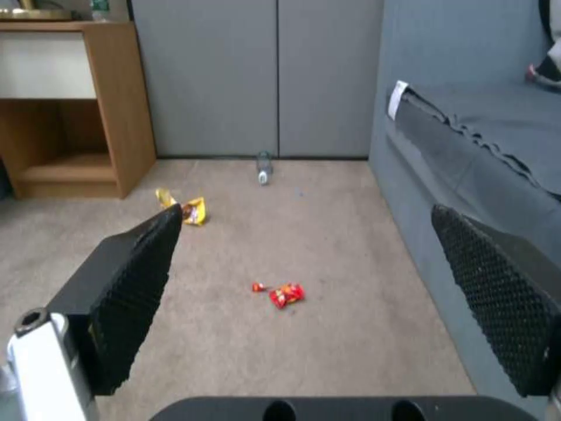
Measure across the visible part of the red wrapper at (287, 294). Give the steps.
Physical span ≈ 7.4 cm
Edge pixels: (272, 301), (301, 288)
Span in the image = √((301 - 272)² + (301 - 288)²) = 32 px
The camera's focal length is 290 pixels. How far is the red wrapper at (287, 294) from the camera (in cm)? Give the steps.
Depth = focal length × physical span / span in the image = 290 × 7.4 / 32 = 67.1 cm
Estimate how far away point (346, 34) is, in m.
1.157
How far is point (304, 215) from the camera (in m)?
0.973
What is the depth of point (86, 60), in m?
0.872
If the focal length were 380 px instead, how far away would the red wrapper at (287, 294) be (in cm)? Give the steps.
Depth = focal length × physical span / span in the image = 380 × 7.4 / 32 = 87.9 cm
